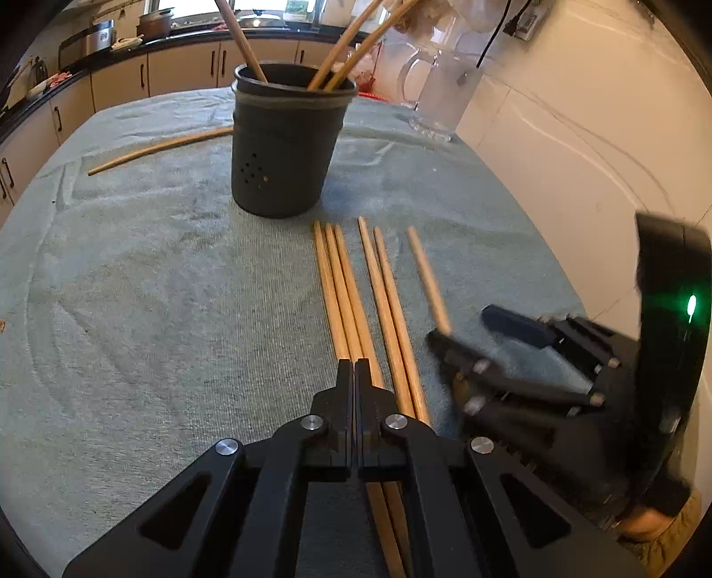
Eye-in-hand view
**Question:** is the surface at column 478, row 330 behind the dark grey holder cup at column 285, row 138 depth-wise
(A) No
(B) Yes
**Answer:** B

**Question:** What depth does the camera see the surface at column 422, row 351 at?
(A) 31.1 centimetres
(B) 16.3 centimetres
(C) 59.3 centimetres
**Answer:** B

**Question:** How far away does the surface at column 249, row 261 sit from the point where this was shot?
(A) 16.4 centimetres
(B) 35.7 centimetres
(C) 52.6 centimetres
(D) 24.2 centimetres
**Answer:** A

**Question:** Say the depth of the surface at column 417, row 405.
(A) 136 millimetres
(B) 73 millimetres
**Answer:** A

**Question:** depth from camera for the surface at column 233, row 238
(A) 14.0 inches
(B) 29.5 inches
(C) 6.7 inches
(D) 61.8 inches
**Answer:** C

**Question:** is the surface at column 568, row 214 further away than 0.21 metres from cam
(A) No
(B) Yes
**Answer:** B

